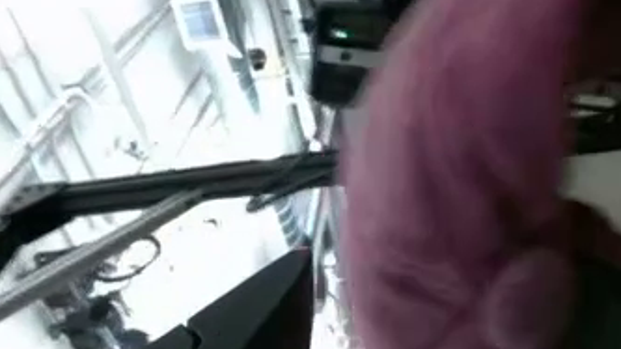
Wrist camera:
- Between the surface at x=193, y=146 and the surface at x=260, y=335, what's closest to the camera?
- The surface at x=260, y=335.
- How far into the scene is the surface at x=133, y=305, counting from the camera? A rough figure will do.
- About 11 ft.
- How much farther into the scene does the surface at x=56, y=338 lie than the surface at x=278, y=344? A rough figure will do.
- About 9 ft.
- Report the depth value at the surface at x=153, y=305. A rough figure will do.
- About 11 ft.
